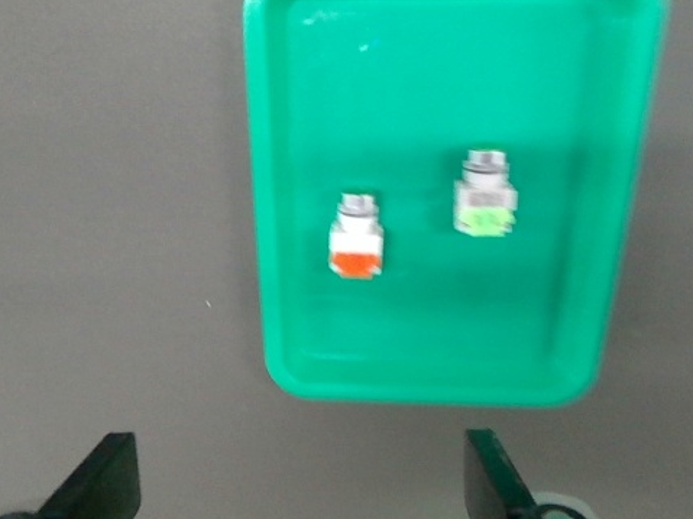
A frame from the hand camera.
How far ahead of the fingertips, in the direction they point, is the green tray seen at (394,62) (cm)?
about 23.9 cm
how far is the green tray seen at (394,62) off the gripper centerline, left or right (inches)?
right 1.9 in
